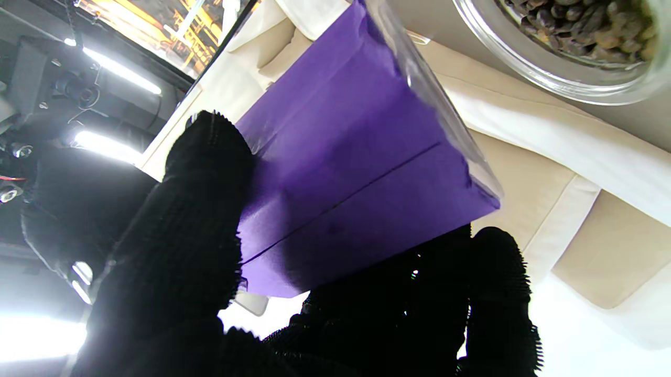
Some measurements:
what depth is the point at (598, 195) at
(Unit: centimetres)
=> 34.2
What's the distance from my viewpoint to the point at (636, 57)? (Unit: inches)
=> 3.8
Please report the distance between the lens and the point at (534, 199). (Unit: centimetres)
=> 38.0
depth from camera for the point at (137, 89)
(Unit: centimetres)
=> 321.6
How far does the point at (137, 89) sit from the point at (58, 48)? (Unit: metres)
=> 3.830
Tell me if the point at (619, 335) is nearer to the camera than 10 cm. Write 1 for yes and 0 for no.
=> 0
